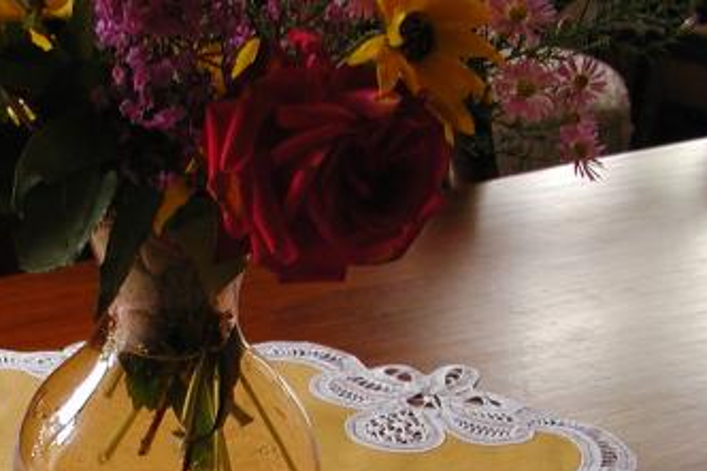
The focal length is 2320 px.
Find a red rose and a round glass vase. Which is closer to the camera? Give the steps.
Red rose: pixel (322, 169), depth: about 91.8 cm
Round glass vase: pixel (167, 455), depth: about 108.5 cm
Comparison: 91.8 < 108.5
Closer: red rose
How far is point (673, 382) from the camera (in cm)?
136.6
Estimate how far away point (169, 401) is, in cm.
107.2
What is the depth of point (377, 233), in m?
0.936
